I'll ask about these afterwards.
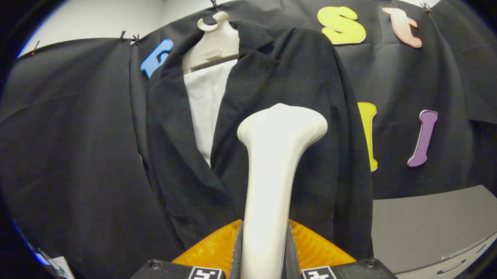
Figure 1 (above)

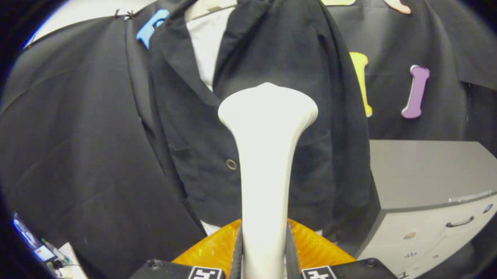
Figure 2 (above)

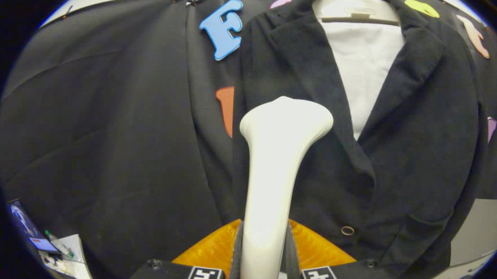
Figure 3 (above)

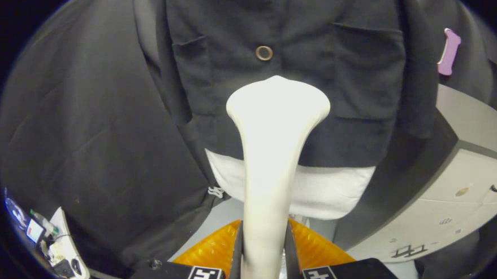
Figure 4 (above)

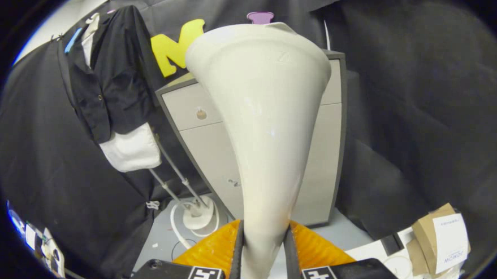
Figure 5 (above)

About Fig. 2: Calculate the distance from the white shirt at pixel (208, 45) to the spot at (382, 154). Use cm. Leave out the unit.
50
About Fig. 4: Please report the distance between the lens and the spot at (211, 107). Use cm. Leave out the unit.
30
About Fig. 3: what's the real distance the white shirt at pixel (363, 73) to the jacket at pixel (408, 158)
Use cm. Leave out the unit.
13
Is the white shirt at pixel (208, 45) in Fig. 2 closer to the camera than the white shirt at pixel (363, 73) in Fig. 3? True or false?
False
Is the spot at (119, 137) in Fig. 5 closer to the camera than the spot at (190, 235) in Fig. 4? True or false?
True
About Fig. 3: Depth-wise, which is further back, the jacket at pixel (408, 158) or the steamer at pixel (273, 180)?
jacket
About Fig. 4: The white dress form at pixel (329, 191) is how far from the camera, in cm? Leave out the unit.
27
